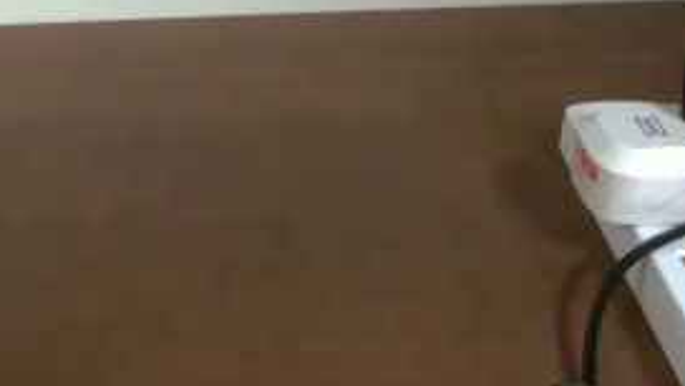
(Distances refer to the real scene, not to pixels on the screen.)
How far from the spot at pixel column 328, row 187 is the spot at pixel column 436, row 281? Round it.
0.08 m
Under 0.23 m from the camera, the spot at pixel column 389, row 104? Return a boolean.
False
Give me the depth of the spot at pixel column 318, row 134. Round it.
0.47 m
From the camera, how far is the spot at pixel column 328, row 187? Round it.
0.43 m
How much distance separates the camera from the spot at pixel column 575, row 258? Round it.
0.39 m
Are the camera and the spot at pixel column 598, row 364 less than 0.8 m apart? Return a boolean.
True
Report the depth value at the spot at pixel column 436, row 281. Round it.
0.38 m
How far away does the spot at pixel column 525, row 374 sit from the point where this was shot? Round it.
0.34 m
